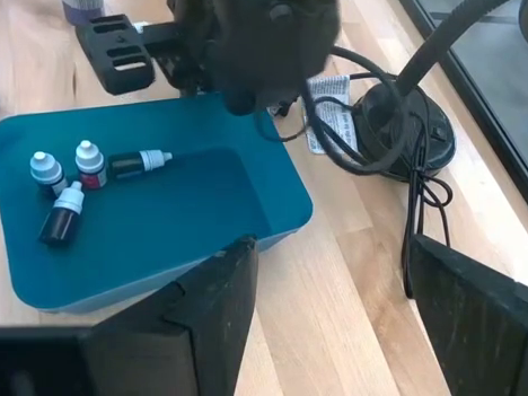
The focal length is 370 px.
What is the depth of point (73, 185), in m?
0.271
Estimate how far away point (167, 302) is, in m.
0.063
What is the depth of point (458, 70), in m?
0.537
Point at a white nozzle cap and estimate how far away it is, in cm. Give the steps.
Pixel: (46, 169)
Edge pixels: (32, 157), (56, 180)
Apparent span = √((56 - 32)² + (180 - 157)²) = 33 px
Real span ≈ 2.2 cm
Distance = focal length × real span / apparent span = 370 × 2.2 / 33 = 24.7 cm
